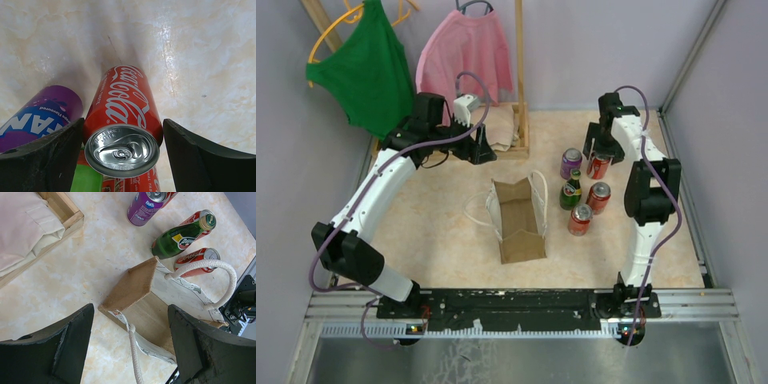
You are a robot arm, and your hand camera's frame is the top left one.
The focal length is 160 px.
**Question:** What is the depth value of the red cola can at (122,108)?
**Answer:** ~4.4 inches

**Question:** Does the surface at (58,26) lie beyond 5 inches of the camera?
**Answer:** yes

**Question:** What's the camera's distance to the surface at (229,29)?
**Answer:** ~7.0 inches

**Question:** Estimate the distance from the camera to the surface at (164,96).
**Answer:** ~8.7 inches

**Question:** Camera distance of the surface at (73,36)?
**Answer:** ~7.1 inches

